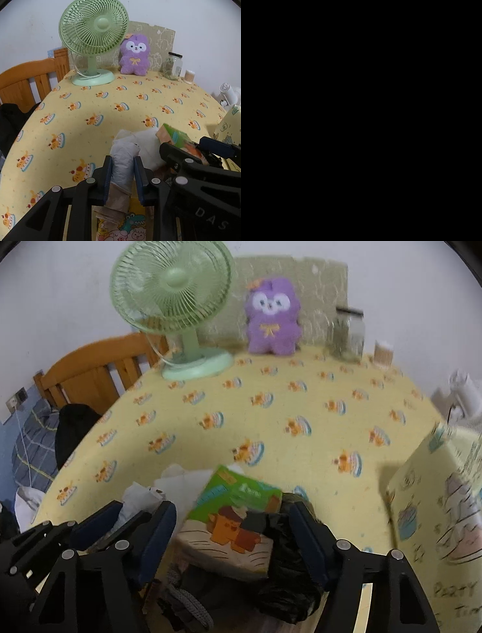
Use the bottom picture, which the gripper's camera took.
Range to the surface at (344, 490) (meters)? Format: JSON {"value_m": 0.178}
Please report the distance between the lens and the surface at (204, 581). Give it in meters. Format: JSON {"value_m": 0.094}
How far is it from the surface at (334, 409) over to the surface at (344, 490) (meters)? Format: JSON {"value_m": 0.145}
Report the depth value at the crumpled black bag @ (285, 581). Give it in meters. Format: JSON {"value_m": 0.085}
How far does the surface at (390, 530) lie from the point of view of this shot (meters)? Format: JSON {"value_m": 0.136}
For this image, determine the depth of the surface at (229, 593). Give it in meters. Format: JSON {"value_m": 0.091}
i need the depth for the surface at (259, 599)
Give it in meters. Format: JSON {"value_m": 0.084}
